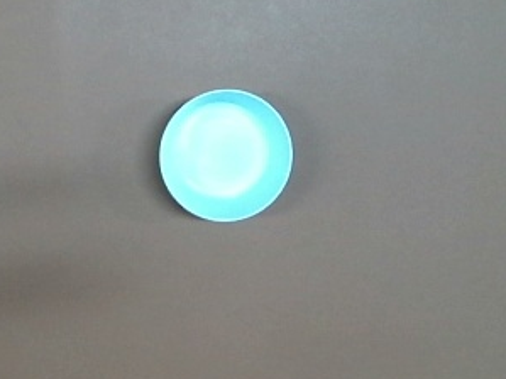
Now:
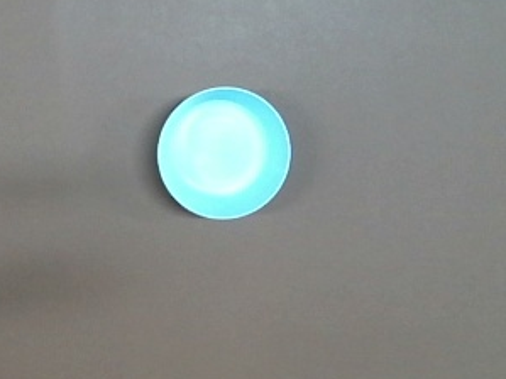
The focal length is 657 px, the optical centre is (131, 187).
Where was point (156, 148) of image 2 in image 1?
[158, 150]
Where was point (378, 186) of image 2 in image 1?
[379, 189]
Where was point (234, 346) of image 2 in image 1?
[235, 347]
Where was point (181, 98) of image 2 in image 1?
[184, 101]
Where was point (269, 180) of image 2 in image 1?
[271, 182]
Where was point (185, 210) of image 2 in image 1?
[187, 213]
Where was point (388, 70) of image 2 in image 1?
[390, 73]
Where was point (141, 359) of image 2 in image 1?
[142, 361]
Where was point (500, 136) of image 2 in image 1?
[501, 139]
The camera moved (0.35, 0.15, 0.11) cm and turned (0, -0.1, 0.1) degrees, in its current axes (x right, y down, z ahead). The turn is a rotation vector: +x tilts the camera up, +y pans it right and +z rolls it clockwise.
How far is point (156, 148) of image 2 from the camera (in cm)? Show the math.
Match in image 1: (158, 150)
Lens distortion: small
Without the rotation = (158, 150) rotated by (0, 0.1, -0.1) degrees = (159, 150)
Shift in x = 159 - 156 = 3 px, too small to triangulate
Estimated depth ≈ 63.9 cm
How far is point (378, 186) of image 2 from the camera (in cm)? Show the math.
Match in image 1: (379, 189)
Lens distortion: small
Without the rotation = (379, 189) rotated by (0, 0.1, -0.1) degrees = (380, 189)
Shift in y = 189 - 186 = 3 px, too small to triangulate
Estimated depth ≈ 64.2 cm
